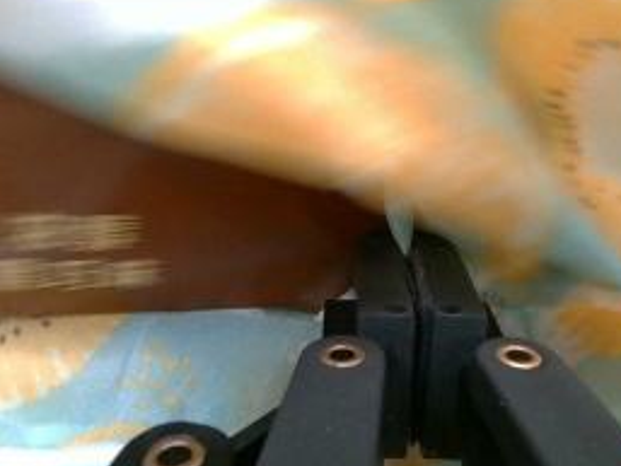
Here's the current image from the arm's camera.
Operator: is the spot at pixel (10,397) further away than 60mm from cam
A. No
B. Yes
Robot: B. Yes
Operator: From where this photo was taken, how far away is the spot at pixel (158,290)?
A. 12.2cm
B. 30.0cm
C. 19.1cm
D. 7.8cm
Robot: A. 12.2cm
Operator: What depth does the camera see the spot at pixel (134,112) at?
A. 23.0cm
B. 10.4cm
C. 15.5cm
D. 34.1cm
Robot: B. 10.4cm
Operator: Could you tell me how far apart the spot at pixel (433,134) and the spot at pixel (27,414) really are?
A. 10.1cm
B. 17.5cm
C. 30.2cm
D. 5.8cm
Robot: A. 10.1cm
